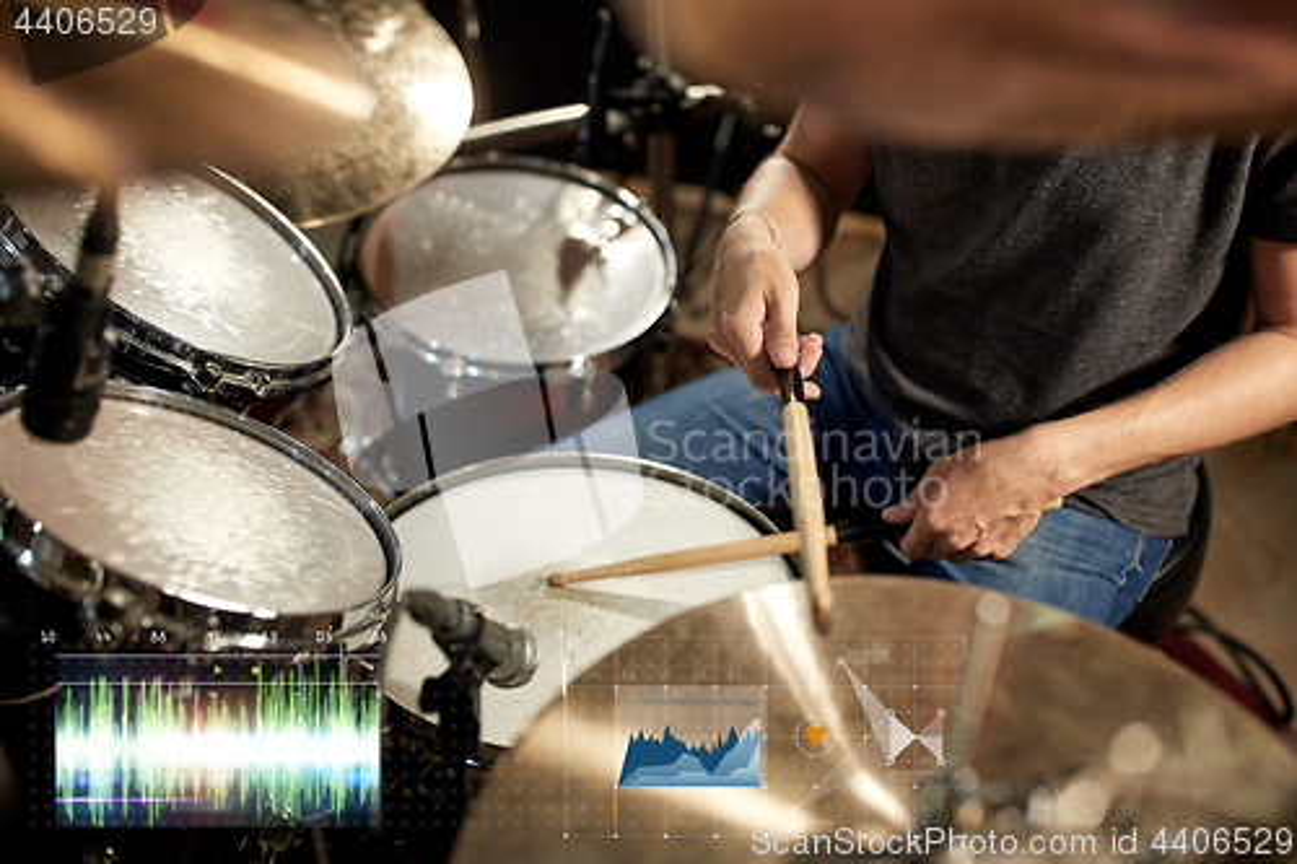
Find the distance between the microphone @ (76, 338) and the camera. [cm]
around 66.0 cm
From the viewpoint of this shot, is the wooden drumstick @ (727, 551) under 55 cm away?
no
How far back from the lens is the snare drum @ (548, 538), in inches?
around 41.5 in
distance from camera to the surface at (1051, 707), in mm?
around 630 mm
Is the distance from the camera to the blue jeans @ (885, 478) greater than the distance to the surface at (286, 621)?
yes
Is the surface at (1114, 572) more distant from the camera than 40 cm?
yes
